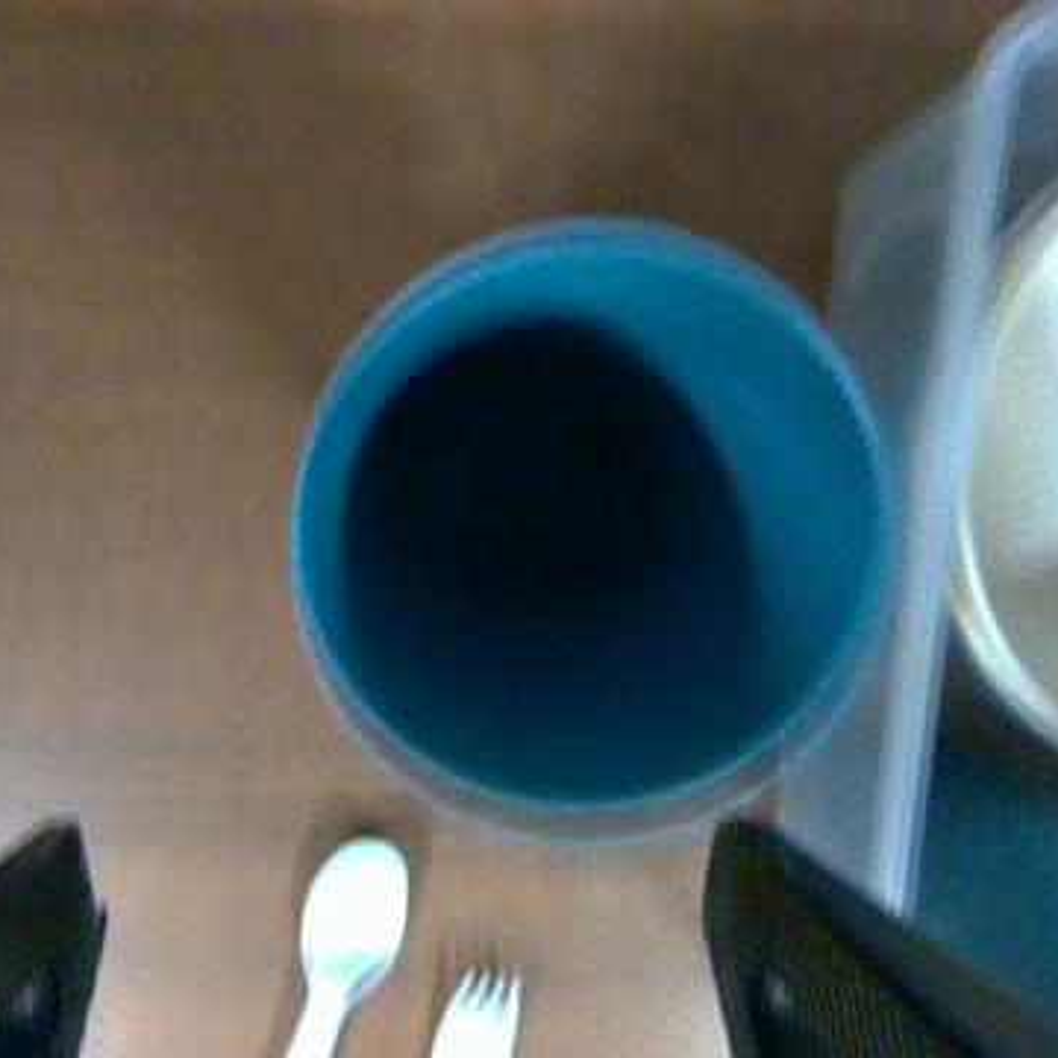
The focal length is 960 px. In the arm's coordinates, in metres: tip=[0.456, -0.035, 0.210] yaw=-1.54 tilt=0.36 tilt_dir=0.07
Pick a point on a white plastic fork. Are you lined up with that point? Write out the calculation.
White plastic fork: at (483, 1009)
Where the gripper would land: (410, 710)
Error right in the picture ≈ 0.025 m
Error up in the picture ≈ -0.155 m
Picture right, in the arm's axes = (cos(yaw), sin(yaw)) = (cos(-1.54), sin(-1.54)) = (0.031, -1.000)
Picture up, in the arm's axes = (-sin(yaw), cos(yaw)) = (1.000, 0.031)
Move = error right × picture right + error up × picture up = 0.025 × (0.031, -1.000) + (-0.155) × (1.000, 0.031) = (-0.154, -0.030) m
Goal = tip + move = (0.456, -0.035) + (-0.154, -0.030) = (0.302, -0.065) m
Distance to move = √((-0.154)² + (-0.030)²) = 0.157 m
Lined up (within 0.02 m)? 0.157 ≥ 0.02, so no
